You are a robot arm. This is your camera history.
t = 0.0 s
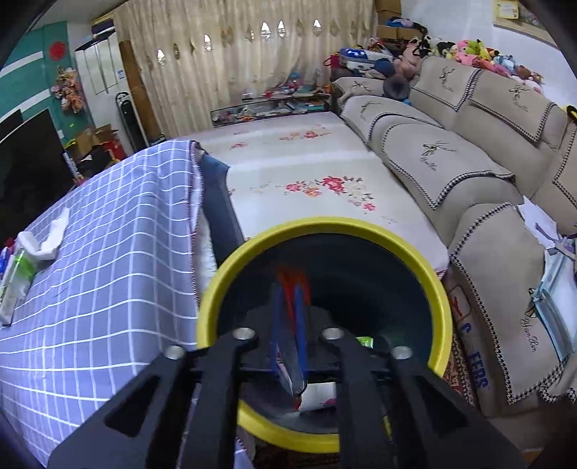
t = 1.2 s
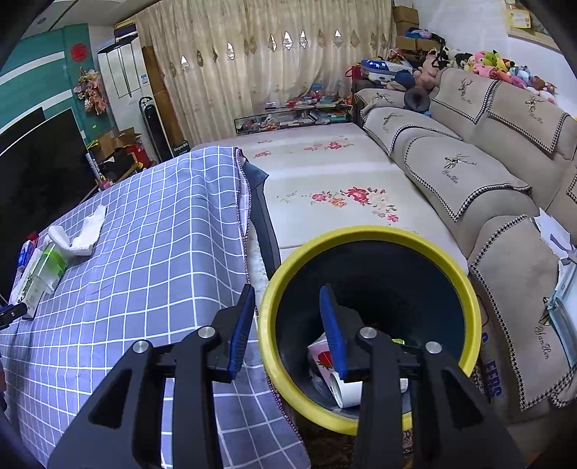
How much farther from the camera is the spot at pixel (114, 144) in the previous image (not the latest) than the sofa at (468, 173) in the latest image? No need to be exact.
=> 908 millimeters
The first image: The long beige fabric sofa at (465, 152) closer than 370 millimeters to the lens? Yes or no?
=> No
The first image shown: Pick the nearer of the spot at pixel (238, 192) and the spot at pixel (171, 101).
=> The spot at pixel (238, 192)
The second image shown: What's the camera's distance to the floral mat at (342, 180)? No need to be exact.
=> 1208 millimeters
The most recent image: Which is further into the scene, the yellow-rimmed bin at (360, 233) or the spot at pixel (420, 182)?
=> The spot at pixel (420, 182)
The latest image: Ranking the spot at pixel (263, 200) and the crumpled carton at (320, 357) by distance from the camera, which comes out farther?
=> The spot at pixel (263, 200)
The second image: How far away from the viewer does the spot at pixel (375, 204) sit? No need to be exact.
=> 1021 millimeters
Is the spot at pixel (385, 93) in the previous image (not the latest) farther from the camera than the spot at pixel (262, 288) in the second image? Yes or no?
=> Yes
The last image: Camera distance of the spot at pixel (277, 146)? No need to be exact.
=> 1733 millimeters
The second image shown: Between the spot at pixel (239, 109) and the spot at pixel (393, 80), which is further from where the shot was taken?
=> The spot at pixel (239, 109)
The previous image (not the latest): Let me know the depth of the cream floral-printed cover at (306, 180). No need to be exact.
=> 1127 millimeters
